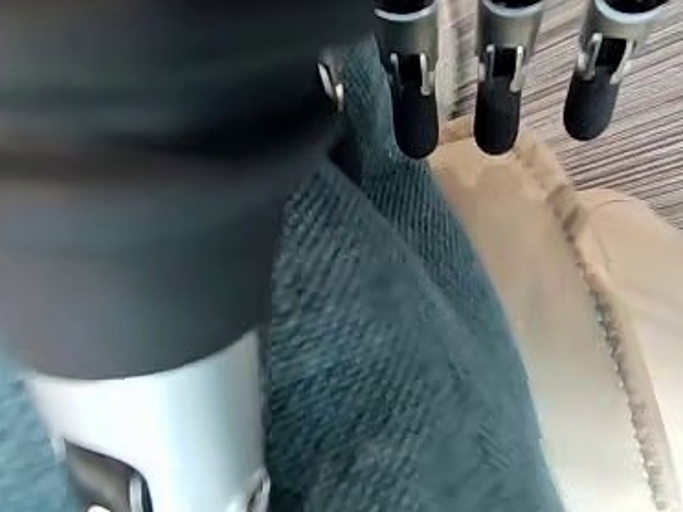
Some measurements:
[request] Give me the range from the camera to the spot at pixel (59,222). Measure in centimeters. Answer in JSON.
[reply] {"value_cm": 5.0}
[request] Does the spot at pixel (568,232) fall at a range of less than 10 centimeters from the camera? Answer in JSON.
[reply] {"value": false}
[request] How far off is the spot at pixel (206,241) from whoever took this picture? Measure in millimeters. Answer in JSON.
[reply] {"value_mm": 55}
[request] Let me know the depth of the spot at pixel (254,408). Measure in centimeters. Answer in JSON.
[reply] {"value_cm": 7.1}
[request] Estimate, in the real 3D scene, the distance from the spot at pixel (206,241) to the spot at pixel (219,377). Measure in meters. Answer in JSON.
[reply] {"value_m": 0.017}
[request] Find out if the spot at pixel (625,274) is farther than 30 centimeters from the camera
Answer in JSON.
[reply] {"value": false}
